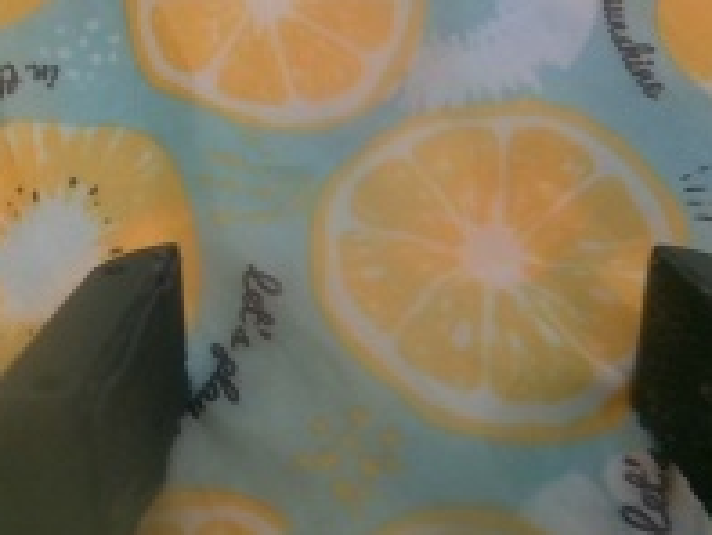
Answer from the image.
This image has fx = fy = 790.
Input: Range to the flat cloth bag located at x=482, y=244?
Output: About 0.116 meters.
Input: closer one? the spot at x=16, y=186 / the spot at x=337, y=410
Output: The spot at x=337, y=410.
Input: whats closer to the camera the spot at x=543, y=77 or the spot at x=551, y=421
Output: The spot at x=551, y=421.
